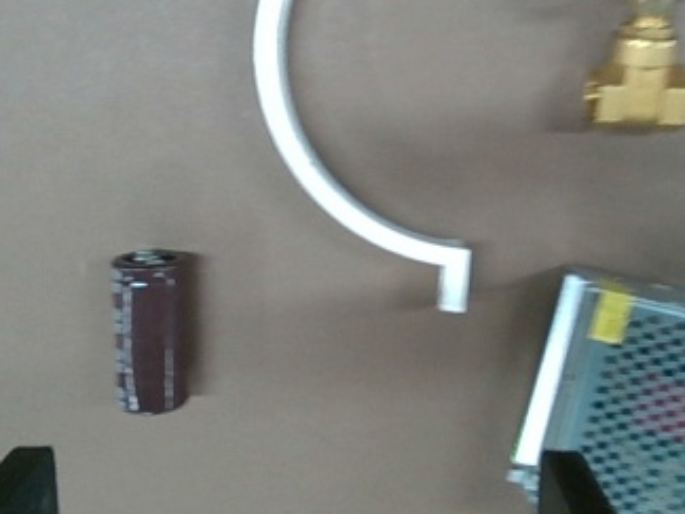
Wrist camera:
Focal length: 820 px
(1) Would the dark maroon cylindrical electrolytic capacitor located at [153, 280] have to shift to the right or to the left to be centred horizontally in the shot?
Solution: right
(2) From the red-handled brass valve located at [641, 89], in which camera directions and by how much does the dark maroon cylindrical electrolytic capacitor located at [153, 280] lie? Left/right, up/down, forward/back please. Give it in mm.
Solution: 185mm to the left, then 73mm down, then 21mm forward
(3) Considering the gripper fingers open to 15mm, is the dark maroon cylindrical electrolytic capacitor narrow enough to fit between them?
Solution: no
